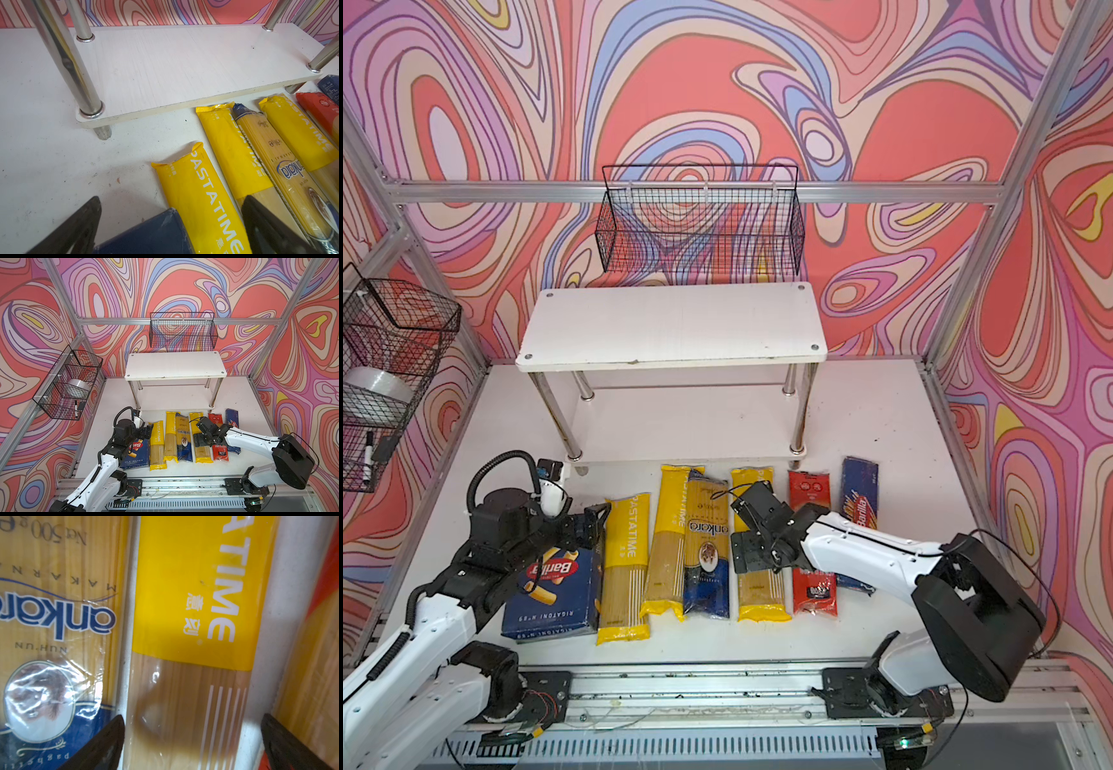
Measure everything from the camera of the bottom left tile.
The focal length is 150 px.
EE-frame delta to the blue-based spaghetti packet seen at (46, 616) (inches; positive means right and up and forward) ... (-3.5, 2.3, 1.0)
